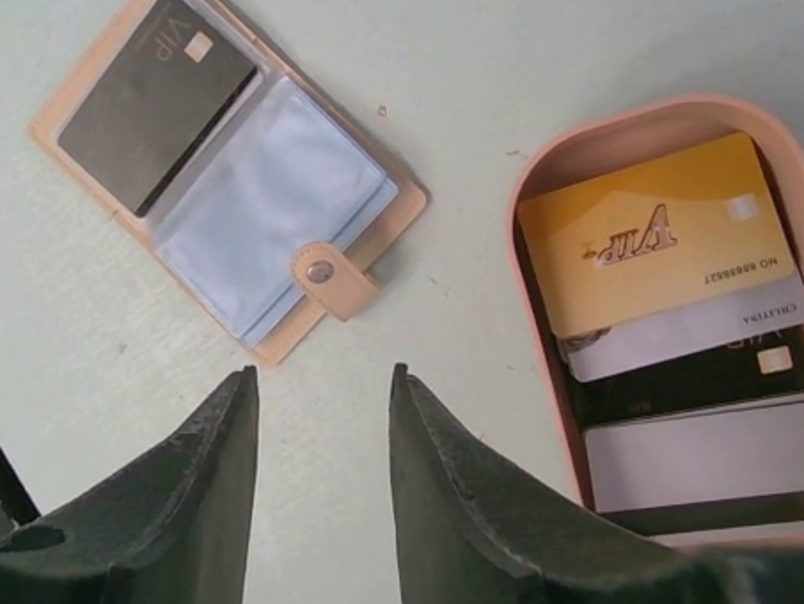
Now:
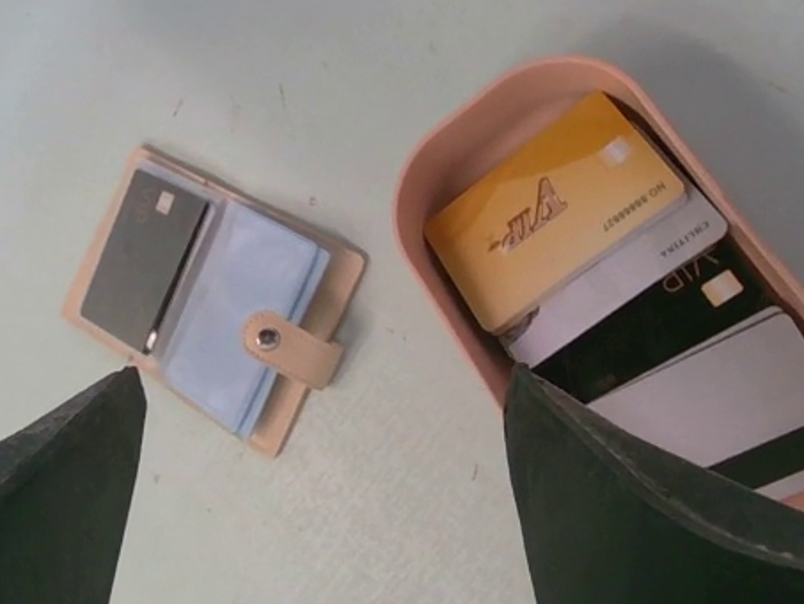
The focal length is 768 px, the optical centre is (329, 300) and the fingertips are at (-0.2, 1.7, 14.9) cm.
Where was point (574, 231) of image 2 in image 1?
[674, 271]
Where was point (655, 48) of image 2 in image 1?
out of view
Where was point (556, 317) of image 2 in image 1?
[624, 342]
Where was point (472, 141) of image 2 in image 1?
[608, 141]
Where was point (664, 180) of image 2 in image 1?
[778, 255]
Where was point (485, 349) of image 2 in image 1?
[547, 348]
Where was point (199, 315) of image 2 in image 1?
[217, 196]
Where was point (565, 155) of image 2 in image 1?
[691, 190]
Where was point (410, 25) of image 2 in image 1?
out of view
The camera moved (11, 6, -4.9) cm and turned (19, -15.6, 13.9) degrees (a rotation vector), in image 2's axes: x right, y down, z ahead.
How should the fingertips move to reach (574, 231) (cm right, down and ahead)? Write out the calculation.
In image 1: (674, 271)
Lens distortion: small
Corrected for the turn = (674, 271) rotated by (-19, 15.6, -13.9) degrees = (995, 418)
Disparity in x = 995 - 574 = 421 px
Pixels from centre = 995 - 329 = 666 px
Depth = (focal length * move right - pixels from centre * move ahead) / disparity = (768 * 11 - 666 * (-4.9)) / 421 = (8448 - (-3263.4)) / 421 = 11711.4 / 421 = 27.8 cm
Right of the camera = (x - centre x) * depth / focal length = (574 - 329) * 27.8 / 768 = 8.9 cm
Down from the camera = (y - centre y) * depth / focal length = (231 - 300) * 27.8 / 768 = -2.5 cm
From the fingertips = (right, down, depth) - fingertips = (8.9, -2.5, 27.8) - (-0.2, 1.7, 14.9) = (9.1, -4.2, 12.9) cm
Between the fingers? no
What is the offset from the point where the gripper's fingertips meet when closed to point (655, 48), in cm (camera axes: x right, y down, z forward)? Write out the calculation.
In image 1: out of view, so can't triangulate
Depth by eye ~ 29.6 cm
Right of the camera ~ 12.7 cm
Down from the camera ~ -9.8 cm
From the fingertips = (right, down, depth) - fingertips = (12.7, -9.8, 29.6) - (-0.2, 1.7, 14.9) = (12.9, -11.5, 14.7) cm
Between the fingers? no
